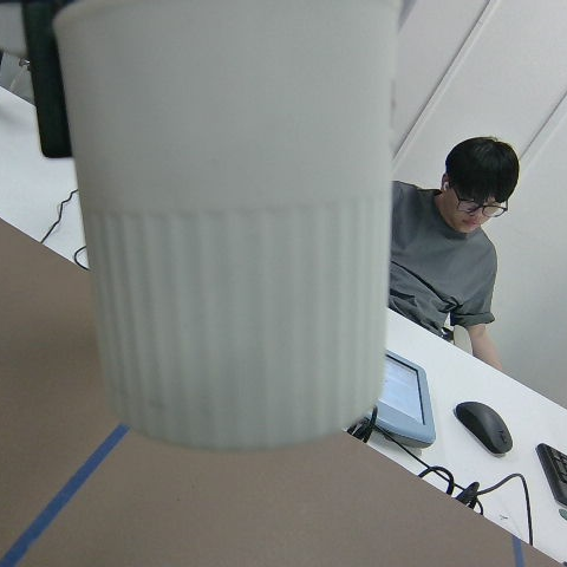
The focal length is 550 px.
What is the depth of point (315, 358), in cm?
15.0
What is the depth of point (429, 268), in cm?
162.8
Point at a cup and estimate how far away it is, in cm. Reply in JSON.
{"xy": [230, 118], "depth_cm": 12.6}
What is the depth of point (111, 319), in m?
0.160
